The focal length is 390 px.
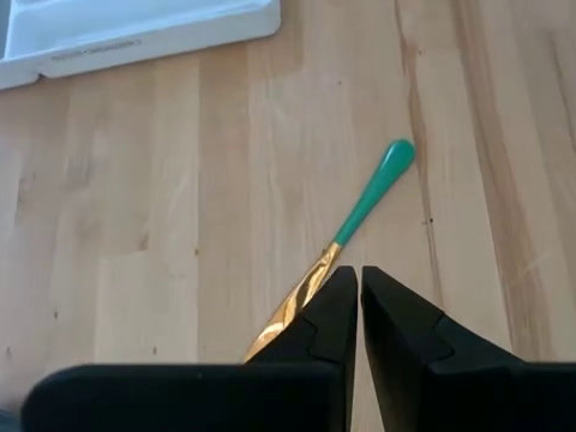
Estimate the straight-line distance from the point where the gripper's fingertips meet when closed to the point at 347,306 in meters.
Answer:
0.031

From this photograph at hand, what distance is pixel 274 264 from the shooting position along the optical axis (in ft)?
1.030

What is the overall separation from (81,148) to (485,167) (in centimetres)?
36.7

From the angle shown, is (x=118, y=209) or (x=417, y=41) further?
(x=118, y=209)

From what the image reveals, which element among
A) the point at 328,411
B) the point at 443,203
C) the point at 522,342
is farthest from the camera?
the point at 443,203

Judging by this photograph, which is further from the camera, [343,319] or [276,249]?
[276,249]

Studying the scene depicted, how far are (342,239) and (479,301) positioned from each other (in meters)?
0.110

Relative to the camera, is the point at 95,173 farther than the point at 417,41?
Yes

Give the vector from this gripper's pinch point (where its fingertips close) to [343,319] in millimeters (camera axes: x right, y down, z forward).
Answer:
(-10, -1, -36)

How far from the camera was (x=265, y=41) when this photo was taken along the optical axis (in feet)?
1.209

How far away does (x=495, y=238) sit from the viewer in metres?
0.275

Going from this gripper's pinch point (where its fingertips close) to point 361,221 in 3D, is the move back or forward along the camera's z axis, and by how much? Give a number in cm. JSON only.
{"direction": "forward", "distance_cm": 19.5}

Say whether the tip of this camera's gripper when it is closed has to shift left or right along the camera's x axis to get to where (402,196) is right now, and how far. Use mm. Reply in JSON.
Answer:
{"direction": "right", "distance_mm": 70}

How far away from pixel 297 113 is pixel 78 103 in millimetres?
225

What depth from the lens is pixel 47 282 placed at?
36.5 centimetres

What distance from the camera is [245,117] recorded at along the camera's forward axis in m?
0.354

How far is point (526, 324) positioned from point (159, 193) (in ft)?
1.028

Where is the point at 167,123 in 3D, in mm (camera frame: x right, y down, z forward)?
(-111, -86, 374)

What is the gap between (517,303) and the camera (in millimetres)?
260

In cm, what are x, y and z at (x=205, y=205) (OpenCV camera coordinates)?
(-7.0, -0.9, 34.3)

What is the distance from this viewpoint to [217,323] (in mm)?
315

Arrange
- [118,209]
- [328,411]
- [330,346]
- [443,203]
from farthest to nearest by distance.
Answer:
[118,209] → [443,203] → [330,346] → [328,411]

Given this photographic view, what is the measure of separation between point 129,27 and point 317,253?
0.980ft

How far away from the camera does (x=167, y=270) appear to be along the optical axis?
13.28 inches

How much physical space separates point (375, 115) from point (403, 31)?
84 mm

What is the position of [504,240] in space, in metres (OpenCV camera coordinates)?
(0.160, 0.018, 0.272)

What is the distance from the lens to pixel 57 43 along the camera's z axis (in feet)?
1.362
